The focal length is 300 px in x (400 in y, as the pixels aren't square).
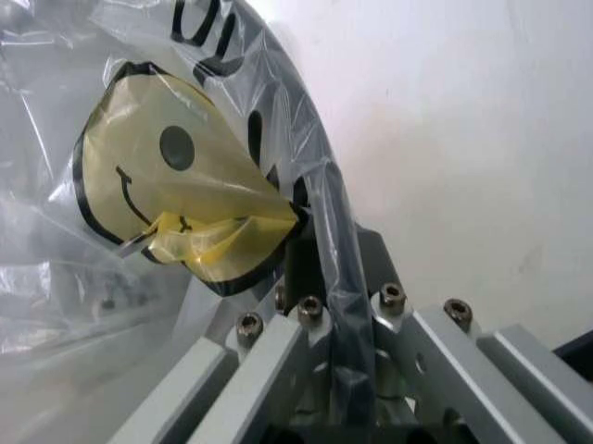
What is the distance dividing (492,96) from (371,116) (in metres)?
0.138

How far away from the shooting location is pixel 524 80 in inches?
13.17

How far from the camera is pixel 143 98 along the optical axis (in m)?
0.121

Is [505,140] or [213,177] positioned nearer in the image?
[213,177]

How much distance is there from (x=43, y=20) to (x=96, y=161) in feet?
0.170

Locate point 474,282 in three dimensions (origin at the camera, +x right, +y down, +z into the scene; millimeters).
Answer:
(232, 56, 383)

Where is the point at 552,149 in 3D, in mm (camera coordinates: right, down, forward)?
(302, -66, 346)

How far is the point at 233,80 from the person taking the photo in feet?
0.369

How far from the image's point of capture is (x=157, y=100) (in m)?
0.121

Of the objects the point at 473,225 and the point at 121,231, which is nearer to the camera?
the point at 121,231

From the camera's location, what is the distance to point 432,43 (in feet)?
1.100

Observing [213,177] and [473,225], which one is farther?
[473,225]

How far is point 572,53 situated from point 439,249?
21.1cm

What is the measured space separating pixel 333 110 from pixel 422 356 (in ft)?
1.013

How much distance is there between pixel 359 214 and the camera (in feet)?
1.242

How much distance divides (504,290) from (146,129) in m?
0.431

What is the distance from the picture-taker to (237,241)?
0.117 metres

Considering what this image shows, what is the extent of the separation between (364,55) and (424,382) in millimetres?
323

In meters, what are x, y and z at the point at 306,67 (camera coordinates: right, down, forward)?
(0.014, -0.138, 0.350)

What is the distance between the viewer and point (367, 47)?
0.341m

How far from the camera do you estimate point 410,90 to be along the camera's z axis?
0.346 metres
